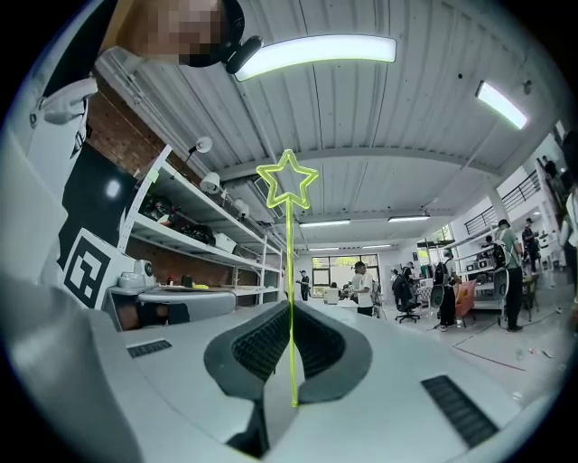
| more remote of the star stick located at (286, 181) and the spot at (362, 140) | the star stick located at (286, 181) |
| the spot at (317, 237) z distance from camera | 17 feet |
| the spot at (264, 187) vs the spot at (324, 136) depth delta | 2 feet |
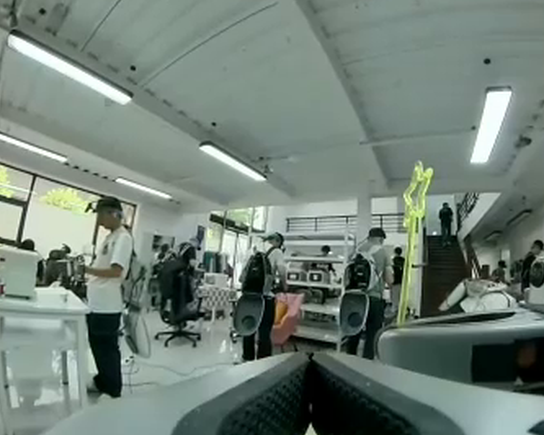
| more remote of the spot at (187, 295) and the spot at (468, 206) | the spot at (468, 206) |
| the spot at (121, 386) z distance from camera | 6 feet |
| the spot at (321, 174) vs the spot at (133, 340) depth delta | 8 feet |
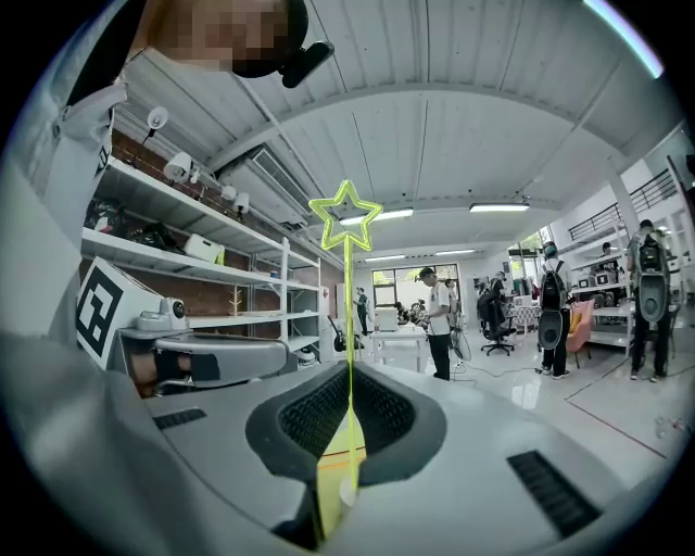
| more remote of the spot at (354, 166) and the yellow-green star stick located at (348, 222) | the yellow-green star stick located at (348, 222) |
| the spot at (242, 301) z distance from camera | 7 feet |
